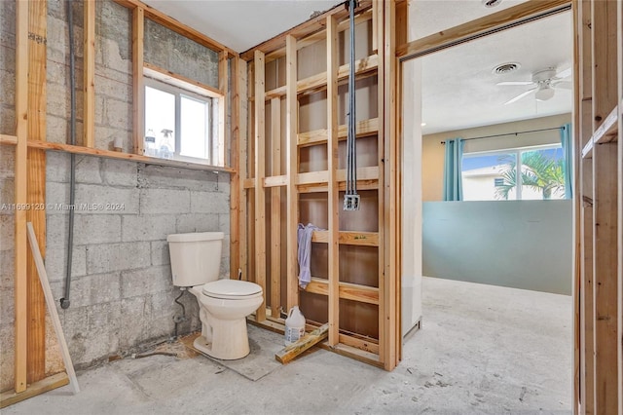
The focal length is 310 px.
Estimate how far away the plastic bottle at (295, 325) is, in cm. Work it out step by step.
Endpoints: (296, 305), (293, 343)
True span ≈ 28.0 cm
Span in the image = √((296 − 293)² + (343 − 305)²) = 38 px
Distance = focal length × true span / span in the image = 310 × 28.0 / 38 = 228.4 cm
